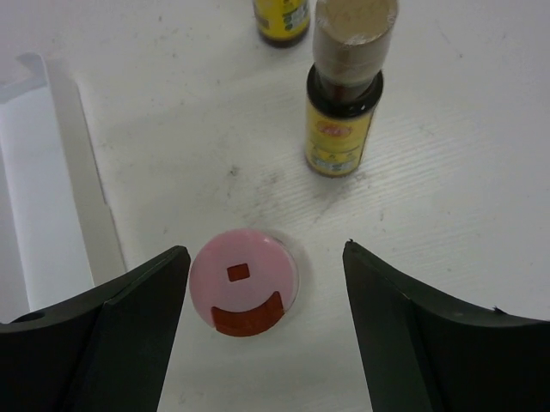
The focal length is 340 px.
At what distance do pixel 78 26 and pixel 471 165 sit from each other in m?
0.359

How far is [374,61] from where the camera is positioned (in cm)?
12.6

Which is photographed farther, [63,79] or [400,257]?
[63,79]

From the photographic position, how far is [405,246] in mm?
244

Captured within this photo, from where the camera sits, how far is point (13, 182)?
0.934 feet

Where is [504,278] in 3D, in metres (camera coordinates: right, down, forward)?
(0.159, 0.049, 0.233)

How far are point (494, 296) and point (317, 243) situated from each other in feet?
0.418

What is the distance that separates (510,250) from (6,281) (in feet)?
1.262

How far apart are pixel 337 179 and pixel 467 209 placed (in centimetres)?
9.6

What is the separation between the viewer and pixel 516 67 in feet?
0.850

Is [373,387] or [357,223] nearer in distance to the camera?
[373,387]

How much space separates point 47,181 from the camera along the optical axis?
0.922 ft

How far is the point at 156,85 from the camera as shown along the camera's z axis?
28.9 cm

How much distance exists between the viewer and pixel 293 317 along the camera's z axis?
0.244m

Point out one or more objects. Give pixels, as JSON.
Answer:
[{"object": "pink-capped bottle", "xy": [245, 281]}]

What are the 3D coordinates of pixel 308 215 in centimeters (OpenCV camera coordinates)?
(2.4, 0.5, 25.6)

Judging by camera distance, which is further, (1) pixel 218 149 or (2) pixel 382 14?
(1) pixel 218 149

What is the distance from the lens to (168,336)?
0.399 ft
